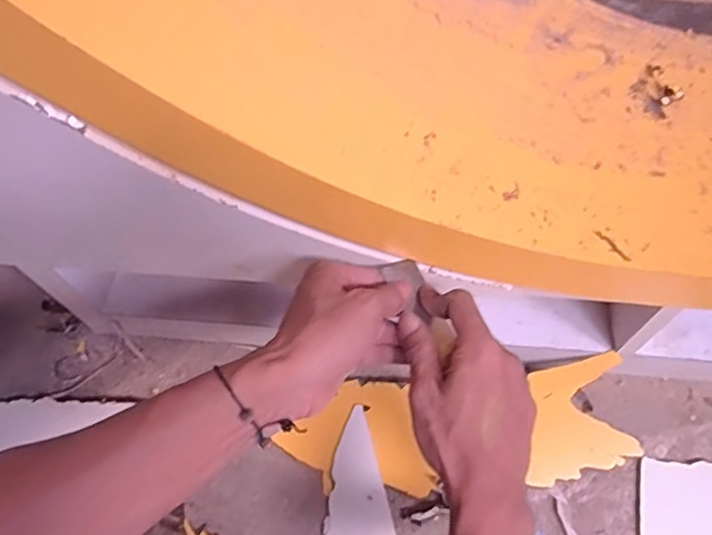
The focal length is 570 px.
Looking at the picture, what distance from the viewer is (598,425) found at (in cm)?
59.3

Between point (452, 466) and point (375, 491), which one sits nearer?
point (452, 466)

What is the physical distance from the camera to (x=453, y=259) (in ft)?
1.52

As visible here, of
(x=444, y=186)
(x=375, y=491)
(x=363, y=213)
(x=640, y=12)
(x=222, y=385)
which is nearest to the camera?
(x=222, y=385)

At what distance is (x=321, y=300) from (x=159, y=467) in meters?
0.13

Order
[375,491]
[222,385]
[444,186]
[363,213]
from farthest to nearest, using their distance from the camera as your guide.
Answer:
[375,491] > [363,213] > [444,186] > [222,385]

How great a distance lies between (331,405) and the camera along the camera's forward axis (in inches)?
25.63

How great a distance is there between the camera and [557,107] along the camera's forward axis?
47.0 centimetres

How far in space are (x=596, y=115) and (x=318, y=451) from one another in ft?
1.46

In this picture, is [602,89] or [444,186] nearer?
[444,186]

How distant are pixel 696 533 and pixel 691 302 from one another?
0.30m

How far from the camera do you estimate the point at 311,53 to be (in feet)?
1.30

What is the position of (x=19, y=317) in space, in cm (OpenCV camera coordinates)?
(-42.6, 6.3, 73.4)

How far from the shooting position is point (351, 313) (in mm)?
356

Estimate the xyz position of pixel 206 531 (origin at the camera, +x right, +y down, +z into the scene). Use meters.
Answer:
(-0.156, 0.276, 0.602)

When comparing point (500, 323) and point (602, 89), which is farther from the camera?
point (500, 323)

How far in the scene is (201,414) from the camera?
31.5 cm

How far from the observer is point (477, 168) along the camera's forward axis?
16.42 inches

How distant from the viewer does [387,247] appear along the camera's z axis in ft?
1.47

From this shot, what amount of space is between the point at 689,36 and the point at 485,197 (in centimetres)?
29.5

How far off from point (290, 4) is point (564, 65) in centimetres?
25.0

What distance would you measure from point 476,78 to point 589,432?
1.256 feet

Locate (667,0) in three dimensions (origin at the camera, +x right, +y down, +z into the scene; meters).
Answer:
(0.305, -0.261, 0.541)
